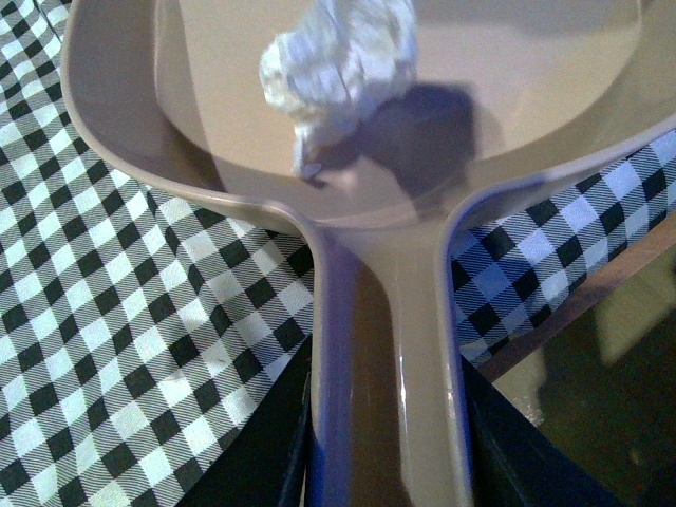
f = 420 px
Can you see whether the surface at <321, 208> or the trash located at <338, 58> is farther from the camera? The surface at <321, 208> is the farther one.
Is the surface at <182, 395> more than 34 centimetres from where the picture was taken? no
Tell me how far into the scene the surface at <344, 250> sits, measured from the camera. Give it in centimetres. 10.0 centimetres, roughly.
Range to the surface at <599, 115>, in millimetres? The surface at <599, 115> sits about 148 millimetres away.
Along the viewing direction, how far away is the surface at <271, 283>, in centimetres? About 16.2 centimetres.
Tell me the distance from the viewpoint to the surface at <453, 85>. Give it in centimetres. Its depth is about 16.4 centimetres.
